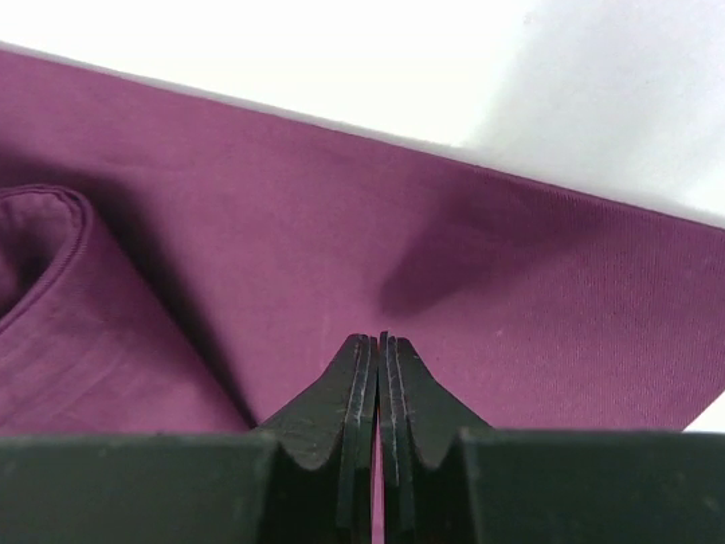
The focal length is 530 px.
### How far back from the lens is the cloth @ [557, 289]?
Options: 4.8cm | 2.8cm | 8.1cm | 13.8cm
13.8cm

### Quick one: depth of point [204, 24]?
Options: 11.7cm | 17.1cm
11.7cm

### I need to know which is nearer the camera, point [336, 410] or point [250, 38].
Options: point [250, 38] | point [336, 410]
point [336, 410]

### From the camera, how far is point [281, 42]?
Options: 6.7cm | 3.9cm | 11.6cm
11.6cm

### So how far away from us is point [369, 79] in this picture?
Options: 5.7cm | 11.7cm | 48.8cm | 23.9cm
11.7cm

